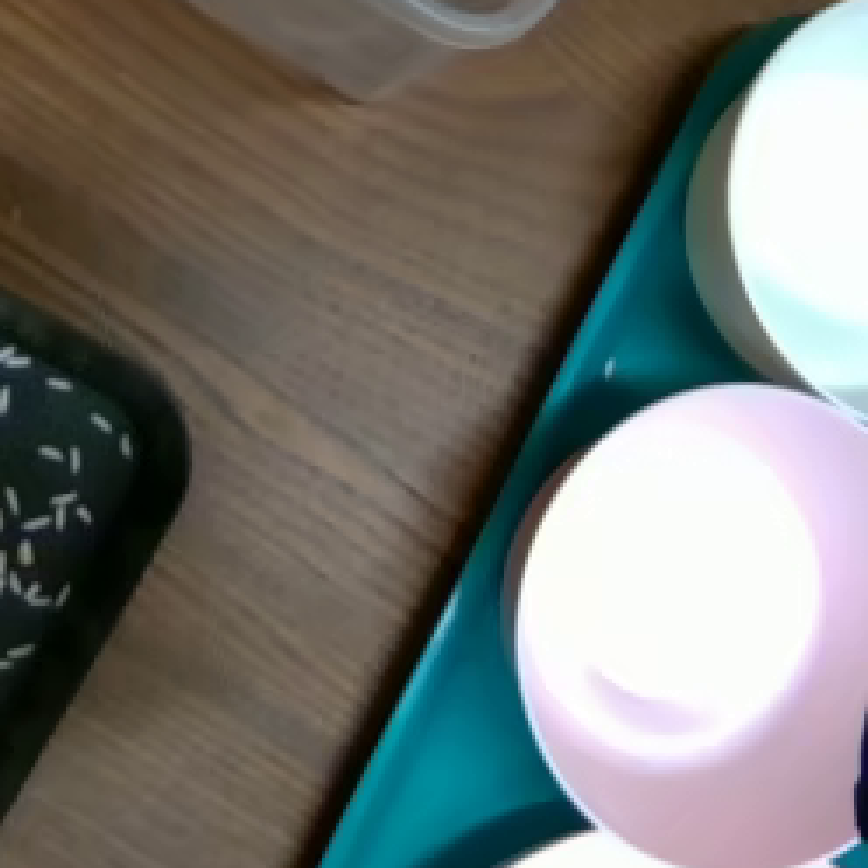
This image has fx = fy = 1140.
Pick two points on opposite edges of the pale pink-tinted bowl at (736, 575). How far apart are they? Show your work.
Physical size ≈ 12.1 cm
Opposite edges: (601, 823), (855, 420)
Apparent size = sqrt((855 - 601)^2 + (823 - 420)^2) = 476 px
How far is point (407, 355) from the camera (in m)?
0.319
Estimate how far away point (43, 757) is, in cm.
29.2
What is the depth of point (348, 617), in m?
0.310
